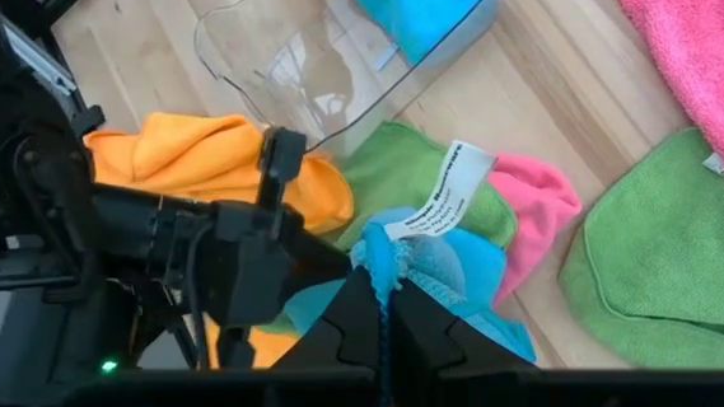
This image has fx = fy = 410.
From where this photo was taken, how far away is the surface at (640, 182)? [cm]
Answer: 35.7 centimeters.
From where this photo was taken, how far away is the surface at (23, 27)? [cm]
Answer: 52.0 centimeters.
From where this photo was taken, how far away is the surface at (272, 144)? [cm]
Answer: 26.5 centimeters.
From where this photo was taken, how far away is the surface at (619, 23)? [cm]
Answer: 37.6 centimeters.
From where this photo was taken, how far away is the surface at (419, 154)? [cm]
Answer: 39.2 centimeters.
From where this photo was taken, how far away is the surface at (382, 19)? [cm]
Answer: 40.9 centimeters.
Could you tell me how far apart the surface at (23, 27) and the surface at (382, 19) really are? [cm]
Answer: 48.1 centimeters.
